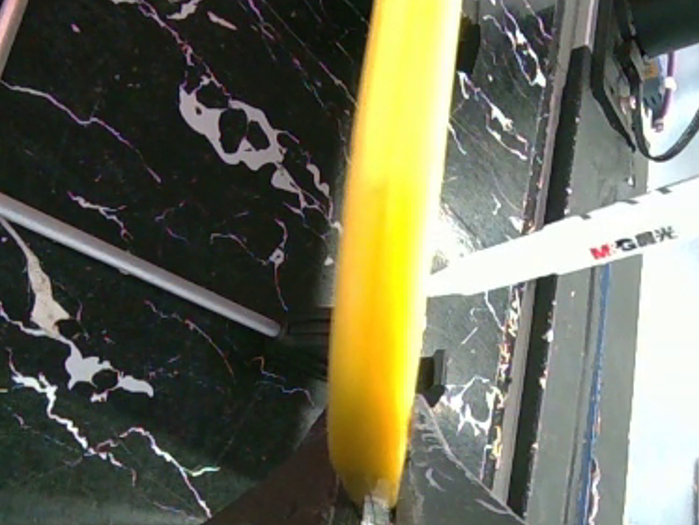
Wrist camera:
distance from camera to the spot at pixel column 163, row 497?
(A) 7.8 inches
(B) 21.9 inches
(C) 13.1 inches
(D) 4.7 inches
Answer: A
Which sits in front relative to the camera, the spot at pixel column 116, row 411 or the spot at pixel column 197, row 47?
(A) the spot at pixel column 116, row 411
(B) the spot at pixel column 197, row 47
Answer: A
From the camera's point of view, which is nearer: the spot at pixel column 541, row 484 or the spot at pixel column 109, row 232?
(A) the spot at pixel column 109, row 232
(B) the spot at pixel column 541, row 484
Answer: A
